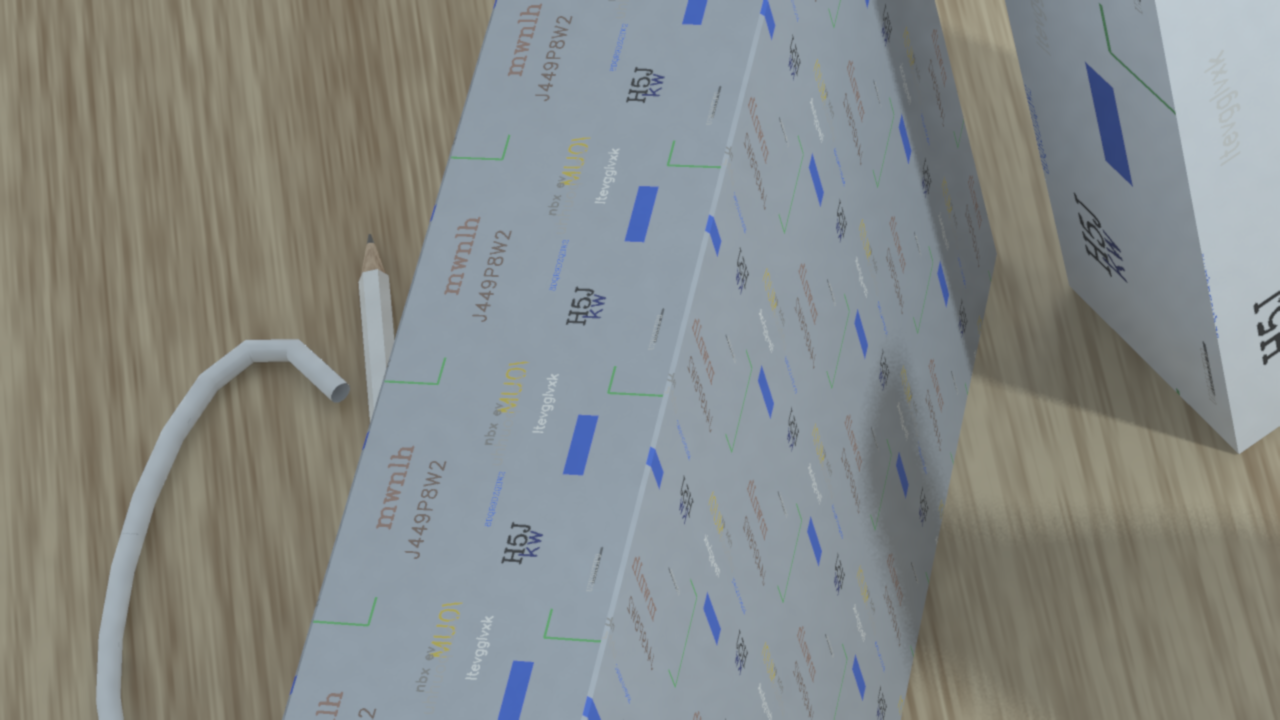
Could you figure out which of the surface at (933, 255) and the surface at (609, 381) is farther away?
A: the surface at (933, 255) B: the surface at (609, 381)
A
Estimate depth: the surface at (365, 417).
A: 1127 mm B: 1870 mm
A
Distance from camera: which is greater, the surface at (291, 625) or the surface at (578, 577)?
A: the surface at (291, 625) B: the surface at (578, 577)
A
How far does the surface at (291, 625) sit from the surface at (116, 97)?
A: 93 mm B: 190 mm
B
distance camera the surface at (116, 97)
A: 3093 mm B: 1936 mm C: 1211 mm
C
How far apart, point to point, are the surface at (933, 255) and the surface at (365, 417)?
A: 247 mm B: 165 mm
B
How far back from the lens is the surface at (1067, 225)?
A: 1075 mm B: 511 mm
A
